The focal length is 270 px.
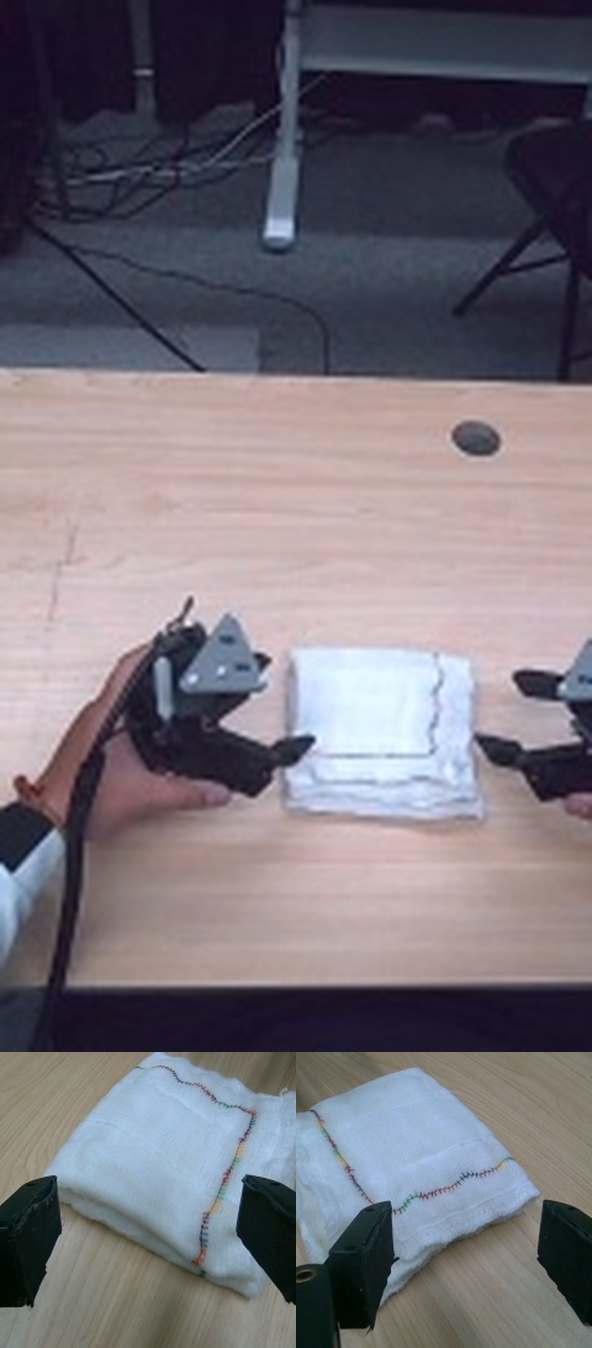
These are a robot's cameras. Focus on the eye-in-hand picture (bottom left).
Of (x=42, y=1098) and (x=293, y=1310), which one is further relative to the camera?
(x=42, y=1098)

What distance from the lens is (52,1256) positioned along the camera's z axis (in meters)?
0.149

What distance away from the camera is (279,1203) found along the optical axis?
0.085 metres

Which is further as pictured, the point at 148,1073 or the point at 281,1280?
the point at 148,1073

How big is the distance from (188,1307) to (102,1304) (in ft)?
0.142

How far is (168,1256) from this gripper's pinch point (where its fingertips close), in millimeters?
55

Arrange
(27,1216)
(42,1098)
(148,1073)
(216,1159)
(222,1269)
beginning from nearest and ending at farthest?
(27,1216) → (222,1269) → (216,1159) → (148,1073) → (42,1098)

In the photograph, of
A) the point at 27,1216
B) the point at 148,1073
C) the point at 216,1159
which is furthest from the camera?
the point at 148,1073

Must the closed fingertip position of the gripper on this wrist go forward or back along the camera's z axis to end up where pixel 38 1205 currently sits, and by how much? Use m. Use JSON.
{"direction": "back", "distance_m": 0.026}

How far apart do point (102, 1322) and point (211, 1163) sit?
0.103 m

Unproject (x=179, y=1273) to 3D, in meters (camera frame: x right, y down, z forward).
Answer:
(0.017, 0.040, 0.146)

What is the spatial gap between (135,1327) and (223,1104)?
0.494ft

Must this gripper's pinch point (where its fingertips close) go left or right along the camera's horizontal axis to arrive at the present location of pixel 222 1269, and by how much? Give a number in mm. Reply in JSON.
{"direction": "right", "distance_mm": 39}

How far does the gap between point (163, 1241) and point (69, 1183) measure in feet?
0.199

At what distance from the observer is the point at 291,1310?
0.137 m

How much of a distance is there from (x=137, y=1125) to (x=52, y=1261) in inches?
3.65

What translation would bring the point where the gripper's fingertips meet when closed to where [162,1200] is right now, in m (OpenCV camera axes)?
(0.009, 0.005, 0.033)

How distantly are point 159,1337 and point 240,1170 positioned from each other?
0.098m

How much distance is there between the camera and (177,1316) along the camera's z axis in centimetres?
13.4

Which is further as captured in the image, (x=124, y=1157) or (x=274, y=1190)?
(x=124, y=1157)

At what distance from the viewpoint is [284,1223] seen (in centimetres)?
8.1

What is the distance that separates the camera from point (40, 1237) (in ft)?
0.268

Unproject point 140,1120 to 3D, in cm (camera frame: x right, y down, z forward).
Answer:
(-0.5, -4.8, 16.2)

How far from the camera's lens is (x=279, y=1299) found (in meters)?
0.140

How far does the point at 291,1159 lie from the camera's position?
0.174 meters

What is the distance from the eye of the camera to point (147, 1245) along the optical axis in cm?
15.0

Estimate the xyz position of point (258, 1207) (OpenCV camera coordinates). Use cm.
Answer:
(3.7, 0.3, 9.3)
